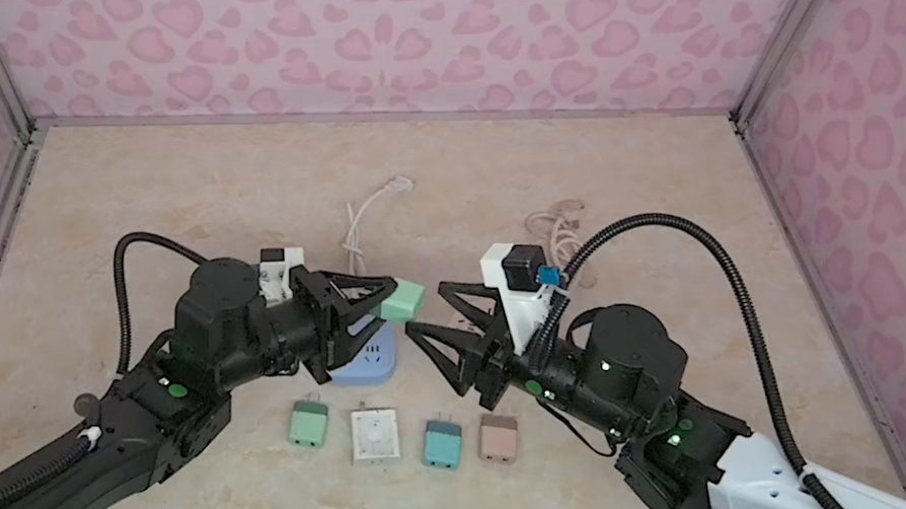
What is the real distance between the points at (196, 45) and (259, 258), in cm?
49.5
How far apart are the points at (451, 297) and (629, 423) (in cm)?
20.2
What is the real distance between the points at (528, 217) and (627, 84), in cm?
31.1
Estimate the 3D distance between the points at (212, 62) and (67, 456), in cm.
76.7
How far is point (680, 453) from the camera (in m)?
0.586
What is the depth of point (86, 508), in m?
0.520
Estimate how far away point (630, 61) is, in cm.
119.2
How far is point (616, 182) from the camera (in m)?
1.155
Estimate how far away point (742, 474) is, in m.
0.554
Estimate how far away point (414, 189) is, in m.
1.125
